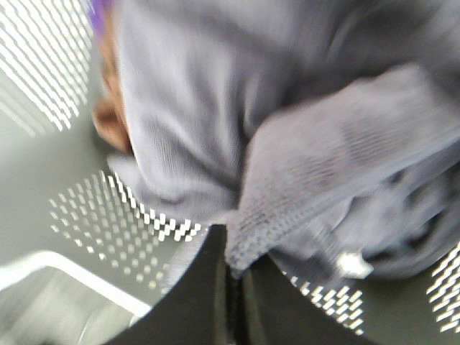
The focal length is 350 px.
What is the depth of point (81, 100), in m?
0.34
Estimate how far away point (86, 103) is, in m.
0.35
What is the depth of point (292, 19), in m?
0.23
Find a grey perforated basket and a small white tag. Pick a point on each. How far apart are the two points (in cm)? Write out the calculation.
Grey perforated basket: pixel (85, 215), depth ≈ 29.0 cm
Small white tag: pixel (352, 264), depth ≈ 29.3 cm
Gap in the image plane ≈ 22.2 cm
Depth gap = 29.3 - 29.0 = 0.3 cm
Straight-line distance = √(gap in the image plane² + depth gap²) = √(22.2² + 0.3²) = 22.2 cm
